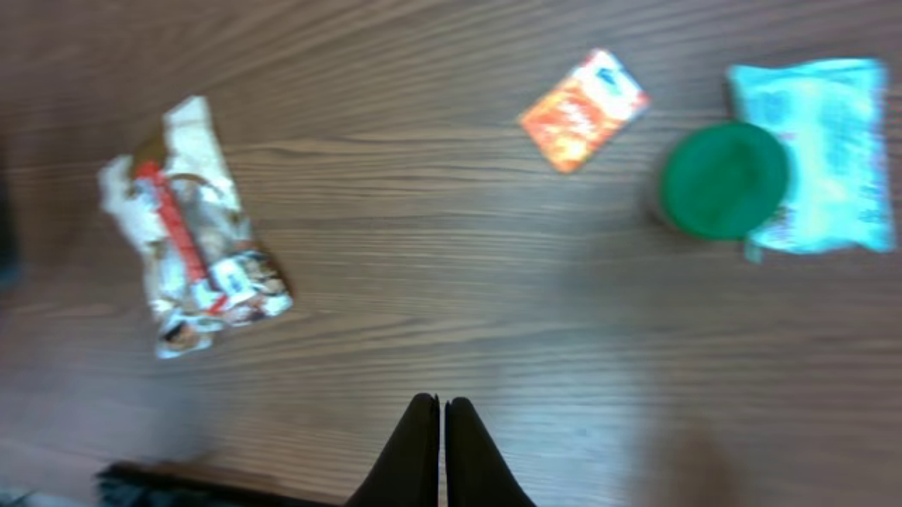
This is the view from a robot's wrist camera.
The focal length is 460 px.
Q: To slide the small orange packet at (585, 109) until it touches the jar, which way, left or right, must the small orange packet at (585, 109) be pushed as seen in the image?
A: right
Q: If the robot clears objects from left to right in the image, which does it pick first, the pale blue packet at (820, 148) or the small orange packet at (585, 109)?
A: the small orange packet
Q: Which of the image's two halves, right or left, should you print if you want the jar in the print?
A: right
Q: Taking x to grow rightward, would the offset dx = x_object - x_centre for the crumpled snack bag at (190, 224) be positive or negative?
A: negative
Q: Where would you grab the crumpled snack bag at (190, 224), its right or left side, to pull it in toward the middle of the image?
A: right
